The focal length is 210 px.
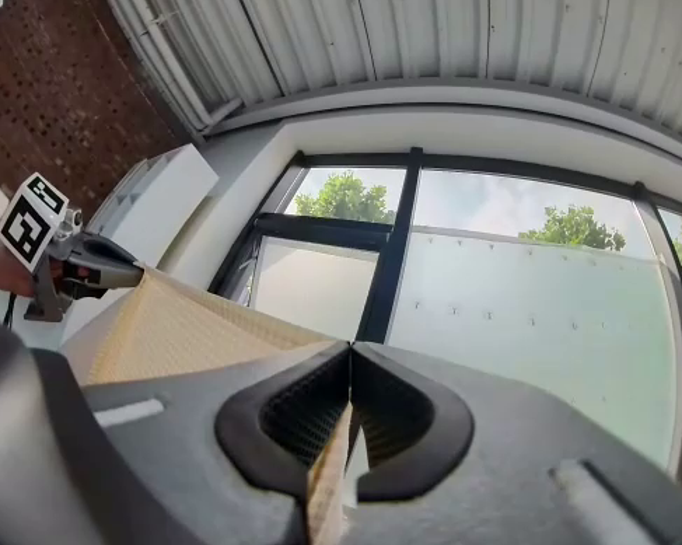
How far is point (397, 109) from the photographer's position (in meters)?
0.949

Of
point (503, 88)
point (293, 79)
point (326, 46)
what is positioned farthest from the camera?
point (293, 79)

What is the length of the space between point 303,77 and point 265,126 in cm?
47.0

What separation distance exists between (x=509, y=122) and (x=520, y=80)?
35.9 centimetres

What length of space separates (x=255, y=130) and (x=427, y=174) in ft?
4.397

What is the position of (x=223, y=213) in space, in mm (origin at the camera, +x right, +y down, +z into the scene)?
(-644, -302, 1036)

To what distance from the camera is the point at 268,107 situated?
1259 millimetres

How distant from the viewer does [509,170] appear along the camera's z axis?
0.929 m

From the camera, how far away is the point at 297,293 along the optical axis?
110.5cm

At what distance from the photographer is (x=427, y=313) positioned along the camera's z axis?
2.695ft

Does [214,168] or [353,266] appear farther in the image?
[214,168]

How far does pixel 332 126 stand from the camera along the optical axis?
1.156 metres

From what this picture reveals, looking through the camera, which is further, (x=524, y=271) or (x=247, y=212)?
(x=247, y=212)

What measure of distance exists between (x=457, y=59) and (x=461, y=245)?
110.5cm

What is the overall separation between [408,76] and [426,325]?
1.423m

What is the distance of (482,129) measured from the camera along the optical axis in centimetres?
83.4

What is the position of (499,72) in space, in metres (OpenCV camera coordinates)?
(0.914, -1.123, 0.681)

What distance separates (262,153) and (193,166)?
0.455 meters

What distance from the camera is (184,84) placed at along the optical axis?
0.957 m

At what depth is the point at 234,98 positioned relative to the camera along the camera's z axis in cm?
137.6

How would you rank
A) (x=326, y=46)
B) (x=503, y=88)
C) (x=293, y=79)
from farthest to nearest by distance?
(x=293, y=79) → (x=326, y=46) → (x=503, y=88)

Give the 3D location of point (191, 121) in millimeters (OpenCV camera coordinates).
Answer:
(-1287, -1201, 1274)
